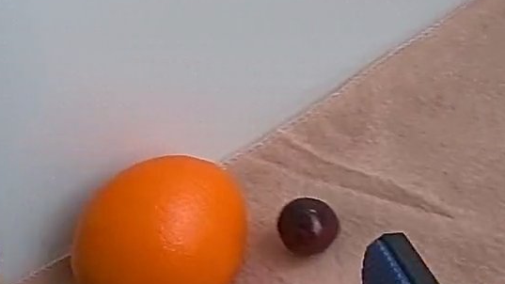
> For a product photo, which of the dark cherry at (307,223) or the orange at (161,240) would need the bigger light tent?
the orange
> If arms enter from the left and right edges of the photo and the nearer arm always does the grasp, should the left arm take the orange at (161,240)?
yes
> To give the dark cherry at (307,223) more sideways clearance from the orange at (161,240), which way should the dark cherry at (307,223) be slid in the image, right or left?
right
> If a lidar swept both from the same distance, which of the dark cherry at (307,223) or the orange at (161,240) would it hit with fewer beams?
the dark cherry
